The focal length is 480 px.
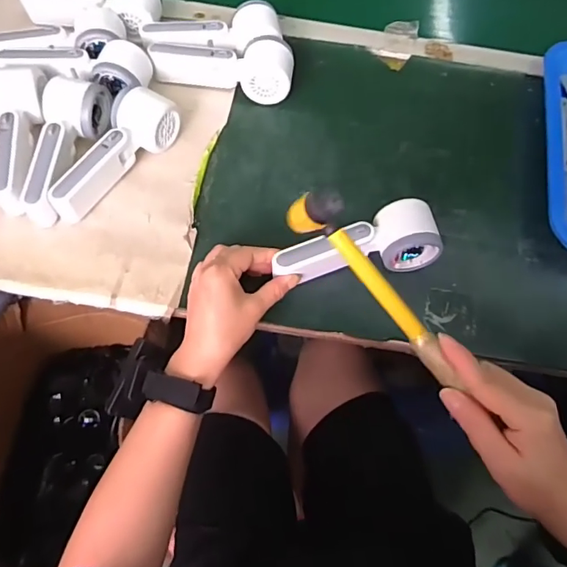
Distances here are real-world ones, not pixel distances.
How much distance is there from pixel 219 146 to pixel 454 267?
0.963 ft

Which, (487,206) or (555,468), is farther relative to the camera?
(487,206)

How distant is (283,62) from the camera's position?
1.821ft

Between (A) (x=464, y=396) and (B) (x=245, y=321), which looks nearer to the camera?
(A) (x=464, y=396)

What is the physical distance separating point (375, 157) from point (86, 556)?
480mm

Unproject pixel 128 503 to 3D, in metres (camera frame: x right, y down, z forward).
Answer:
(-0.125, 0.177, 0.386)

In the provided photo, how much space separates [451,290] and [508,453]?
8.05 inches

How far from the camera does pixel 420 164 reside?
56.3 cm

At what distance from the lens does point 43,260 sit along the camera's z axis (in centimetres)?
48.1

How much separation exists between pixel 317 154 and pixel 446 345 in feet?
0.99

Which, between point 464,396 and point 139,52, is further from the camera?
point 139,52

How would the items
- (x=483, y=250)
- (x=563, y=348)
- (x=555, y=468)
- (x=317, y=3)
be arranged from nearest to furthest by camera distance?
(x=555, y=468), (x=563, y=348), (x=483, y=250), (x=317, y=3)

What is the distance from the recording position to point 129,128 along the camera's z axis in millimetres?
505

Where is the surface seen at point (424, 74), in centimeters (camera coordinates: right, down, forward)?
(18.4, -27.2, 62.6)

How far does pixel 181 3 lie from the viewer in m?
0.65

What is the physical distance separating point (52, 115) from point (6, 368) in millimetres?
497

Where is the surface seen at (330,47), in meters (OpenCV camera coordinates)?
(0.062, -0.309, 0.630)

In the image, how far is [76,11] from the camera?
58.1cm

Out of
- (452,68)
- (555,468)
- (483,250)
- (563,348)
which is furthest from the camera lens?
(452,68)

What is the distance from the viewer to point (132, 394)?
0.41 m

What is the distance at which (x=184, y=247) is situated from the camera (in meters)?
0.49

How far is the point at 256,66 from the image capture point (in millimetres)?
559

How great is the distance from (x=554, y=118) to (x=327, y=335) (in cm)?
37.1
